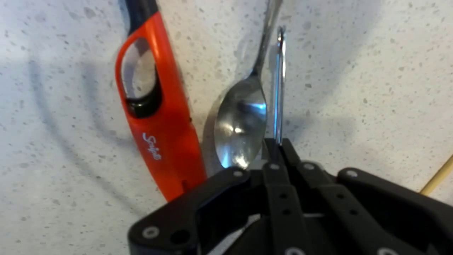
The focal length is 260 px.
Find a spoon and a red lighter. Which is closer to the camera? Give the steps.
Spoon: at (241, 122), depth ≈ 18.2 cm
Red lighter: at (173, 134), depth ≈ 16.2 cm
Comparison: 16.2 < 18.2
Closer: red lighter
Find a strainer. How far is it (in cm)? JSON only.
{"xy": [279, 88], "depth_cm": 18.2}
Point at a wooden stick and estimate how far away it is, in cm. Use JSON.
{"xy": [437, 176], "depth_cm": 27.5}
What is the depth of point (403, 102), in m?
0.226
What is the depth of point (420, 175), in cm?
27.1
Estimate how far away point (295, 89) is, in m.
0.199
